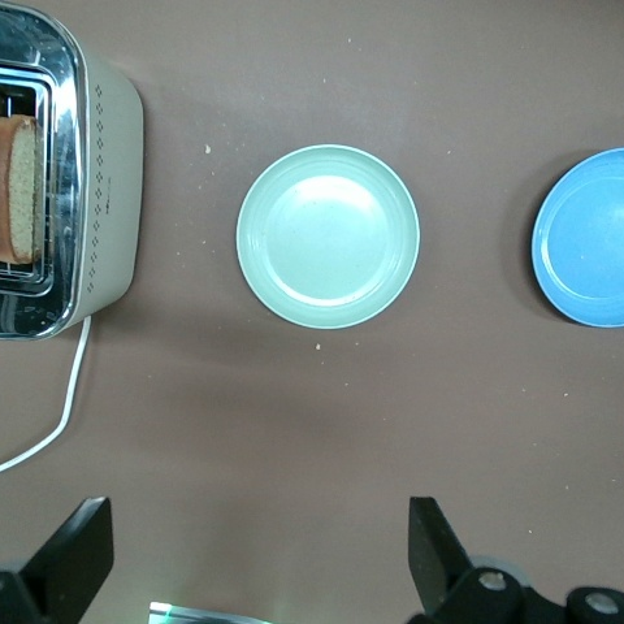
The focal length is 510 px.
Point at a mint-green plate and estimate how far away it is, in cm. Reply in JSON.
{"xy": [328, 237], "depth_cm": 56.2}
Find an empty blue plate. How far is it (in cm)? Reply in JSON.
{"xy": [616, 237], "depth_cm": 56.9}
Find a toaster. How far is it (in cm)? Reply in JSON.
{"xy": [107, 195], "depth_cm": 43.3}
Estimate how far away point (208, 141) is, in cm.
54.4
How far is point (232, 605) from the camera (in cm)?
67.1
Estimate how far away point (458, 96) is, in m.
0.542
